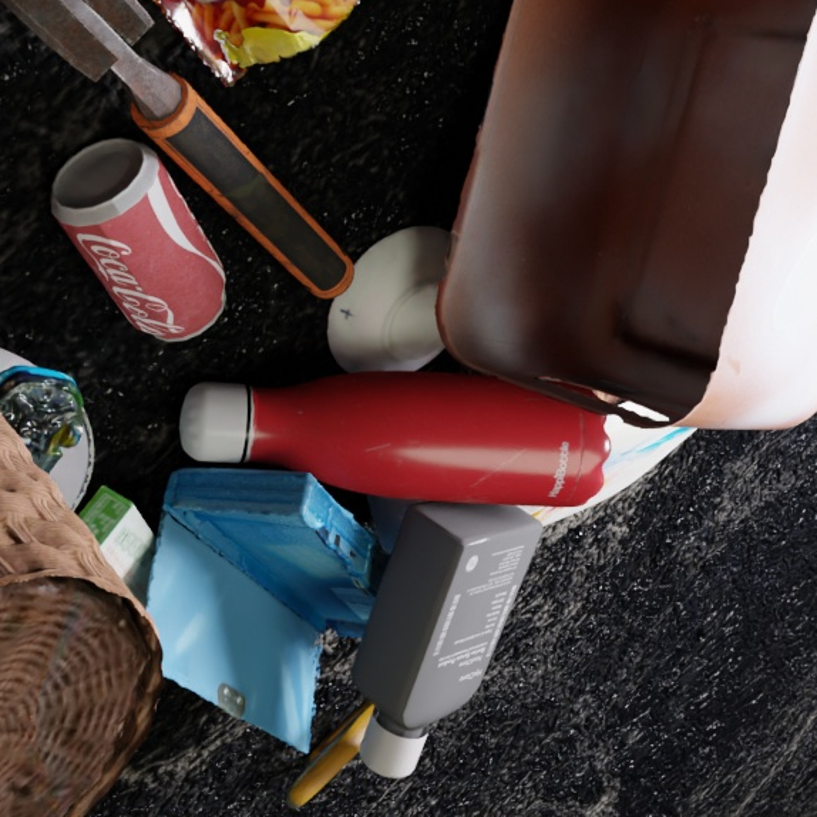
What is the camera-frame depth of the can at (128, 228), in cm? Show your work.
Edge pixels: (80, 150), (202, 333)
Actual size parallel to the image plane ≈ 10.5 cm
Size in the image = sqrt((202 - 80)^2 + (333 - 150)^2) = 220 px
Focal length ≈ 1310 px
Depth = focal length * actual size / size in the image = 1310 * 10.5 / 220 = 62.5 cm
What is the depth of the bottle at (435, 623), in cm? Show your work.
Edge pixels: (482, 506), (374, 773)
Actual size parallel to the image plane ≈ 17.1 cm
Size in the image = sqrt((482 - 374)^2 + (773 - 506)^2) = 288 px
Depth = focal length * actual size / size in the image = 1310 * 17.1 / 288 = 77.8 cm
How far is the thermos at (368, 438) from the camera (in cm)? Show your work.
Edge pixels: (178, 422), (607, 446)
Actual size parallel to the image plane ≈ 24.2 cm
Size in the image = sqrt((607 - 178)^2 + (446 - 422)^2) = 430 px
Depth = focal length * actual size / size in the image = 1310 * 24.2 / 430 = 73.7 cm
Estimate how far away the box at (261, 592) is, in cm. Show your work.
Edge pixels: (294, 471), (294, 748)
Actual size parallel to the image plane ≈ 16.2 cm
Size in the image = 748 - 471 = 277 px
Depth = focal length * actual size / size in the image = 1310 * 16.2 / 277 = 76.6 cm
